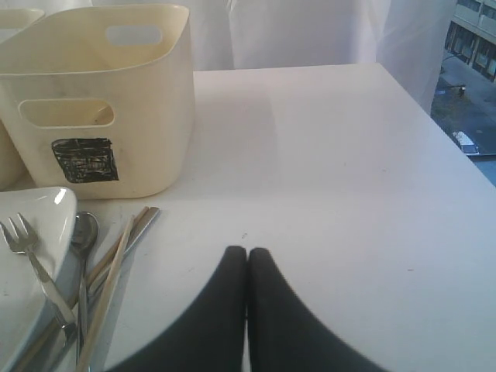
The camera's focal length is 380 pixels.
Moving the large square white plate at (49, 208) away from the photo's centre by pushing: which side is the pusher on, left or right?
Right.
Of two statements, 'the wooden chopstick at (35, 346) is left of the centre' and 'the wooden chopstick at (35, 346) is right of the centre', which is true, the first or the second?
The first.
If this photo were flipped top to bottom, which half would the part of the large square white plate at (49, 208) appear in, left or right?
Left.
